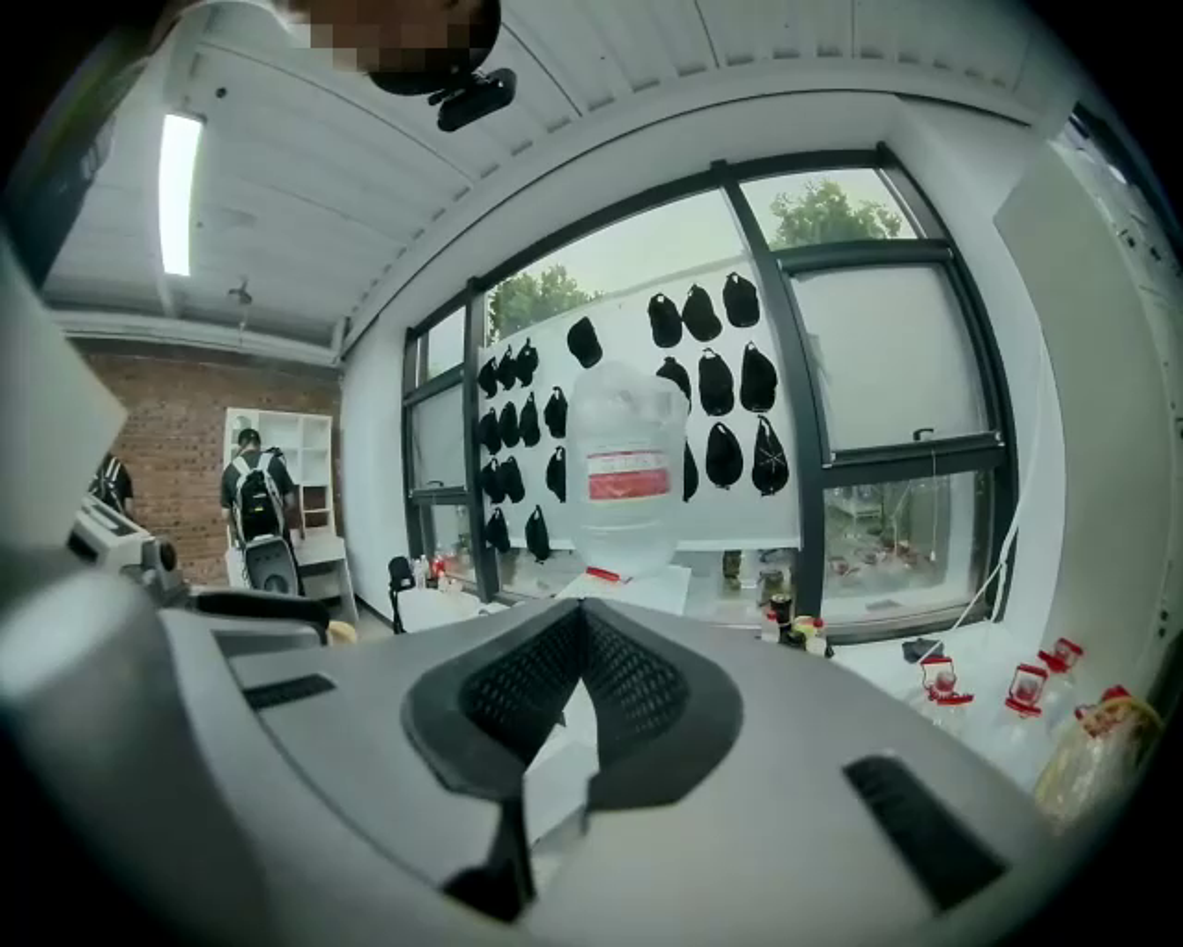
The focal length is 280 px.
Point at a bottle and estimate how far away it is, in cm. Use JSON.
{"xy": [625, 422], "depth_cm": 58.5}
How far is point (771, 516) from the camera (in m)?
0.945
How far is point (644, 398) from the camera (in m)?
0.572
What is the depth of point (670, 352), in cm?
112.4
